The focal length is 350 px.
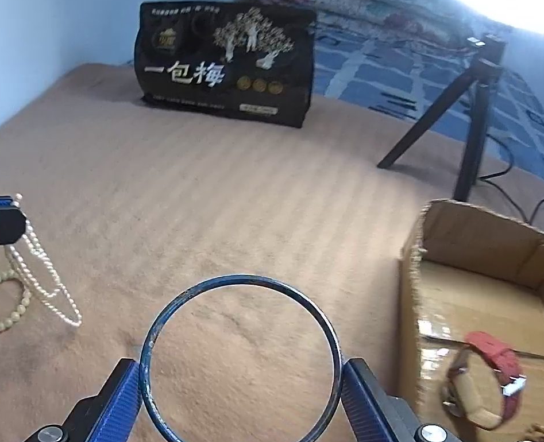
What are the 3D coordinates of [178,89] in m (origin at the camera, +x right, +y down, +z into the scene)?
(-0.119, -0.178, 0.437)

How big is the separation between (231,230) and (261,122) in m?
0.20

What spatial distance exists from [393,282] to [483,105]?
188 mm

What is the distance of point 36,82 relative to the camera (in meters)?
0.50

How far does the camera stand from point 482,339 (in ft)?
0.59

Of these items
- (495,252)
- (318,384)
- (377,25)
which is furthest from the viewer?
(377,25)

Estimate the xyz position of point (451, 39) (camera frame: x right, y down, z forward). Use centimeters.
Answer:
(52.5, -54.4, 84.2)

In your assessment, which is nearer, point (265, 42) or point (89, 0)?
point (265, 42)

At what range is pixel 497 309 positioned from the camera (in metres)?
0.25

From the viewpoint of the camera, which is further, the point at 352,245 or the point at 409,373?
the point at 352,245

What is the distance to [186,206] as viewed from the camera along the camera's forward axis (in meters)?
0.32

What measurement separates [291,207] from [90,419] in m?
0.27

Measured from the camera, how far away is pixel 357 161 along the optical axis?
39.5cm

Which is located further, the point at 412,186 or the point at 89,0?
the point at 89,0

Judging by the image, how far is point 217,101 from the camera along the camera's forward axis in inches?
17.18

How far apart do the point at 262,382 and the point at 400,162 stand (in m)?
0.31

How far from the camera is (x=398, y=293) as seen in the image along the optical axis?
0.26 m

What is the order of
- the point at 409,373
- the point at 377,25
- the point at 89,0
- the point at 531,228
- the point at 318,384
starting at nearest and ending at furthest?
the point at 409,373
the point at 318,384
the point at 531,228
the point at 89,0
the point at 377,25

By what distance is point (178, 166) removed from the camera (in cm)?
36.4

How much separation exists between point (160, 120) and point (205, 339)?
31.9cm

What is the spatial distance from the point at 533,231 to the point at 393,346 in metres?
0.16

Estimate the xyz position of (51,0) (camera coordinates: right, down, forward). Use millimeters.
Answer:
(-372, -417, 452)

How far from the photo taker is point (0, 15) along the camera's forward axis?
1.225 ft
